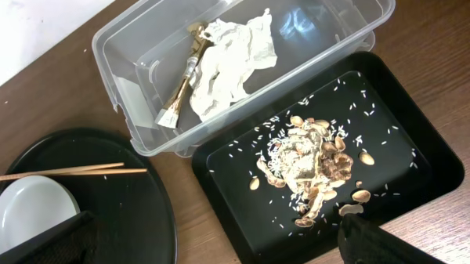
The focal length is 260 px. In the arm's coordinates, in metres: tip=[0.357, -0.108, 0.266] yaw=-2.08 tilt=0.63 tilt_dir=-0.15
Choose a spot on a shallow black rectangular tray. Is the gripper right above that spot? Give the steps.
Shallow black rectangular tray: pixel (417, 171)
Where the gripper would land: (264, 187)
Offset right in the image ≈ 0.186 m
Offset up in the image ≈ 0.022 m
Image right, in the arm's axes = (cos(yaw), sin(yaw)) = (cos(-2.08), sin(-2.08)) = (-0.487, -0.873)
Image up, in the arm's axes = (-sin(yaw), cos(yaw)) = (0.873, -0.487)
Move = offset right × image right + offset up × image up = 0.186 × (-0.487, -0.873) + 0.022 × (0.873, -0.487) = (-0.071, -0.173) m
New position = tip + move = (0.357, -0.108) + (-0.071, -0.173) = (0.286, -0.281) m
Length of the move = √((-0.071)² + (-0.173)²) = 0.187 m
Lined up (within 0.02 m)? 0.187 ≥ 0.02, so no
